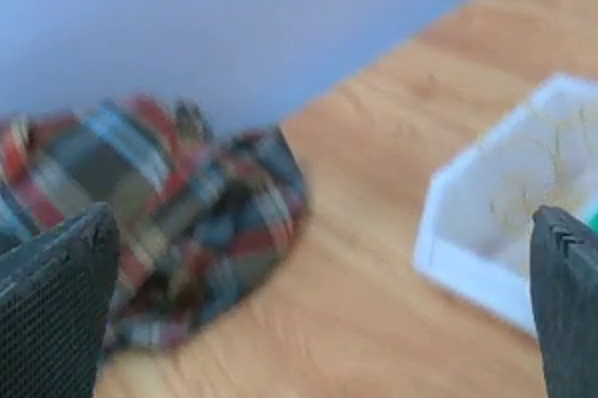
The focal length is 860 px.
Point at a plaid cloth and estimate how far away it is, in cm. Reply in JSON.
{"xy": [207, 195], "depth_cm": 67.3}
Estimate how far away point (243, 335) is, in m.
0.64
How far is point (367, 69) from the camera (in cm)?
93.0
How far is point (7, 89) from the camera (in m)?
0.77
